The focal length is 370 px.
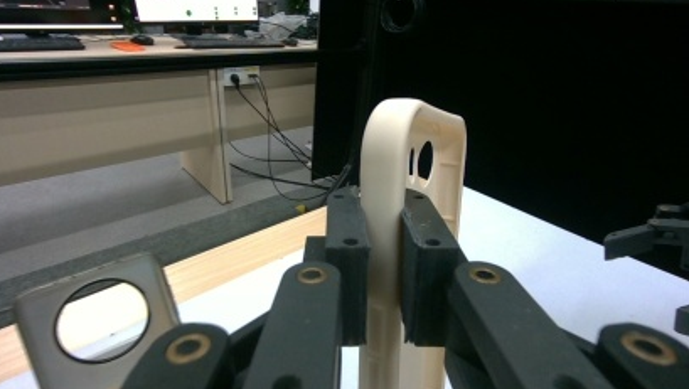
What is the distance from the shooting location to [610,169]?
1.017 meters

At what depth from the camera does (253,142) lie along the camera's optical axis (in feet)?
8.456

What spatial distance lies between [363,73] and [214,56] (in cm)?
61.2

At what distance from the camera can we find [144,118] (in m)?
1.460

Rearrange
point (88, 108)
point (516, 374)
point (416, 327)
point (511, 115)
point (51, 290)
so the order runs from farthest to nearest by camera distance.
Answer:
point (88, 108)
point (511, 115)
point (51, 290)
point (416, 327)
point (516, 374)

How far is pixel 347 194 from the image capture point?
0.109m

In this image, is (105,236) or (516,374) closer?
(516,374)

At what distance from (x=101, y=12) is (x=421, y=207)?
1930mm

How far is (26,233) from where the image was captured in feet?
5.122

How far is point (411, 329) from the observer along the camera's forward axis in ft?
0.266

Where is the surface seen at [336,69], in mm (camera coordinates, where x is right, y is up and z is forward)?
(-34, 511, 1489)

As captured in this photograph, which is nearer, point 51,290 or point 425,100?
point 51,290

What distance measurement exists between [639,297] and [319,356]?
562mm

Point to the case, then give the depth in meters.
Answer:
(384, 202), 0.091 meters

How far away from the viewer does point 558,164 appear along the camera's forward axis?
43.82 inches

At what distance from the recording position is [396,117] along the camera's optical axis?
9.1 cm

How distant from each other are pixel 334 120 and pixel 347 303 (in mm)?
1569

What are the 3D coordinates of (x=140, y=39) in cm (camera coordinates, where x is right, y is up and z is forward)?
(-84.0, 64.0, 148.6)
